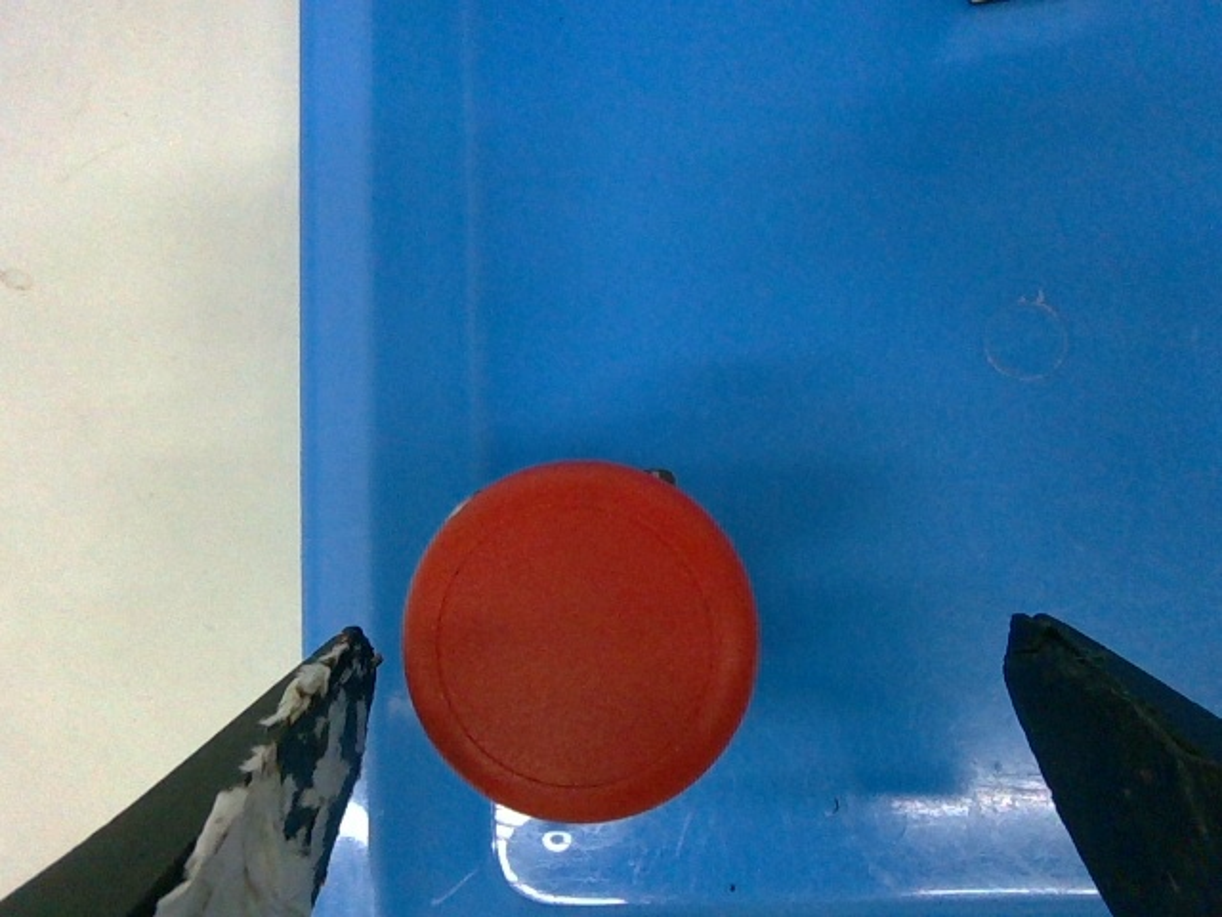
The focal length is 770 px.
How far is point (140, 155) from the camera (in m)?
0.17
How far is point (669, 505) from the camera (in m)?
0.08
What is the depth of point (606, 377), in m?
0.16
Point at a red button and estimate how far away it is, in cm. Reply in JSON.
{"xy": [581, 640], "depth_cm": 8.2}
